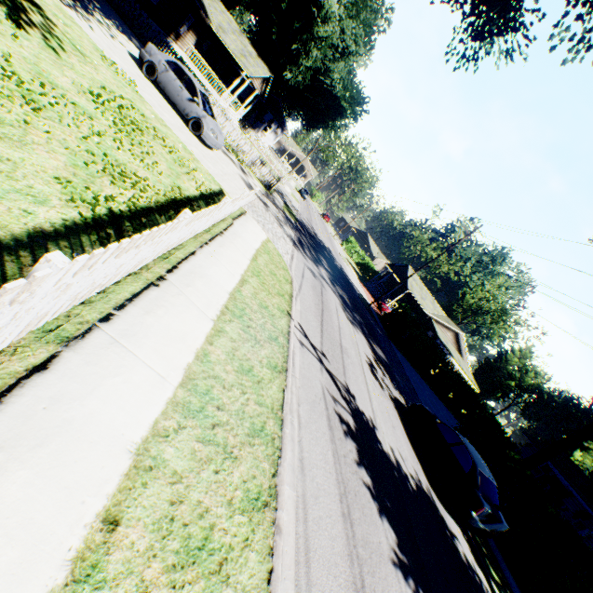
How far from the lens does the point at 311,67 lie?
34159 millimetres

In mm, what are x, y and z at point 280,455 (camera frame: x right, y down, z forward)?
(-241, 2412, 4513)

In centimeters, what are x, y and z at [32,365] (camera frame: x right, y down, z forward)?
(-230, 60, 260)

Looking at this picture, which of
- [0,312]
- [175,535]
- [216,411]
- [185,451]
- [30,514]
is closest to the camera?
[0,312]

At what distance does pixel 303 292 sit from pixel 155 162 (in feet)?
22.5

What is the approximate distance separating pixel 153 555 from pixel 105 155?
267 inches

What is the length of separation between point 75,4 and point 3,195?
14205 mm

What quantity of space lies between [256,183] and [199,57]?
20430 mm

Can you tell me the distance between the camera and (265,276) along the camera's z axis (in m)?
9.27

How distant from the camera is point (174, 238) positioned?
4981 millimetres

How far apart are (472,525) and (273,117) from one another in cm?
5062

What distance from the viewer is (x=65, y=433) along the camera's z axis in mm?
2489

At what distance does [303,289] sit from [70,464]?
10459 mm

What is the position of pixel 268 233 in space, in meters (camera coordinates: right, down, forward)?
(-1.28, -2.91, 13.68)

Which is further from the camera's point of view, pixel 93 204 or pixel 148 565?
pixel 93 204

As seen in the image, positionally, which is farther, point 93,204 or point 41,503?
point 93,204

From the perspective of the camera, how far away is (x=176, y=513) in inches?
110

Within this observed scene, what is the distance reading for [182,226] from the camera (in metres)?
4.52

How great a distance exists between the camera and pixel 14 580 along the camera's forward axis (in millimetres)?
1808

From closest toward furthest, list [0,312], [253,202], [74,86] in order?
[0,312] < [74,86] < [253,202]

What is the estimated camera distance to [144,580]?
2297 mm

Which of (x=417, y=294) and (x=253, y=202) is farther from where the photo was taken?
(x=417, y=294)

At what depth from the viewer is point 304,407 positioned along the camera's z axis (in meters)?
6.32
